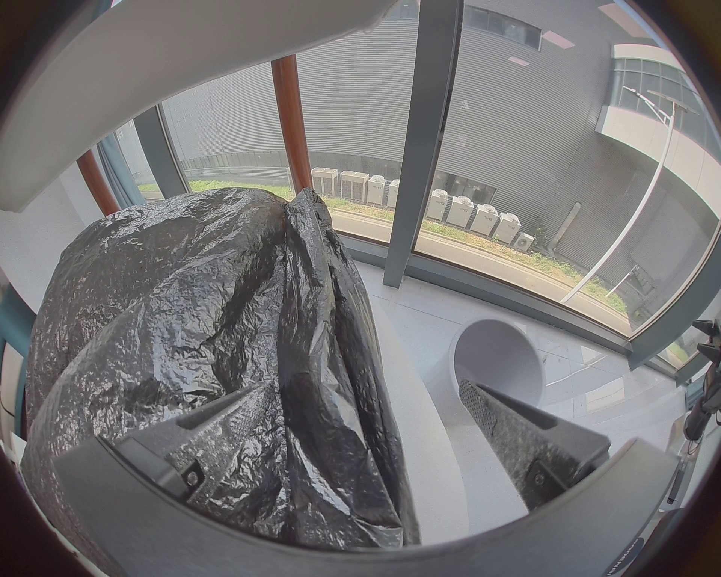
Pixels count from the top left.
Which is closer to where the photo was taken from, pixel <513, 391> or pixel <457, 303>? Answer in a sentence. When pixel <513, 391> and pixel <457, 303> are compared by distance to the camera, the closer is pixel <513, 391>.
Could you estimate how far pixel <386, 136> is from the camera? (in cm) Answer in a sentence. From the viewpoint of this photo, pixel <386, 136> is 47.9 cm away.
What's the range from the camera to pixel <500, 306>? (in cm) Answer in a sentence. The estimated depth of pixel <500, 306> from the camera is 66.8 cm.
